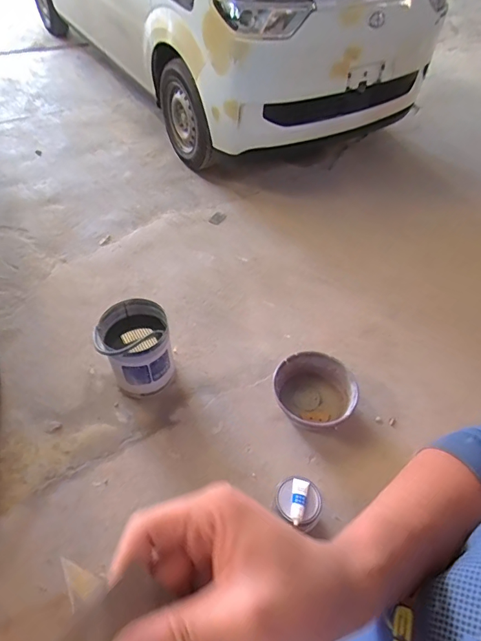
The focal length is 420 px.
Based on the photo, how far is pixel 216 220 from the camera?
256.0 cm

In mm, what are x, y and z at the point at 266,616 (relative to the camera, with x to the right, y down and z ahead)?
(12, 138, 194)

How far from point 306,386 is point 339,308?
0.448 m

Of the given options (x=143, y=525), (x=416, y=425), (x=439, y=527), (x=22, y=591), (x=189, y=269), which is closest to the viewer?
(x=143, y=525)

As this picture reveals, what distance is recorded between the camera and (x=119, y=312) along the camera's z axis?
5.547ft

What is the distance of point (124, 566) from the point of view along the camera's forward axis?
205 millimetres

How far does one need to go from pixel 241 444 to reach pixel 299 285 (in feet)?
2.843

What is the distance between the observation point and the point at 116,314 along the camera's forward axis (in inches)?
66.34

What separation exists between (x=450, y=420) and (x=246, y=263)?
125.4cm

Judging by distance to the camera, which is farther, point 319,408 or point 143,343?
point 319,408

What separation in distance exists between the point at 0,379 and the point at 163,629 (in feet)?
6.429

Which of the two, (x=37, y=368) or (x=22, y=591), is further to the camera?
(x=37, y=368)

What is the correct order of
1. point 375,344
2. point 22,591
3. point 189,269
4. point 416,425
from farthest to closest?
point 189,269 > point 375,344 > point 416,425 > point 22,591

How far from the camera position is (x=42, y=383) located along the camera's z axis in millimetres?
1836

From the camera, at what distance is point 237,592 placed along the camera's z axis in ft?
0.651

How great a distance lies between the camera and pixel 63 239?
241.5 cm

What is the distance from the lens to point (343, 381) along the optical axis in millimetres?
1780

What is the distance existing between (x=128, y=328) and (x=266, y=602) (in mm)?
1629

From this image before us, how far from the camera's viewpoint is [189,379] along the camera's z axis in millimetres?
1896

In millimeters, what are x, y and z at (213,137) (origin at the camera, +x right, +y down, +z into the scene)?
(-166, -1108, 2526)

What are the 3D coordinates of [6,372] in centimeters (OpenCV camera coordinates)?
(-104.9, 23.3, 187.0)

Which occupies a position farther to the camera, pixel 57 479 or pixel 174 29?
pixel 174 29

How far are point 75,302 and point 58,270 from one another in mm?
233
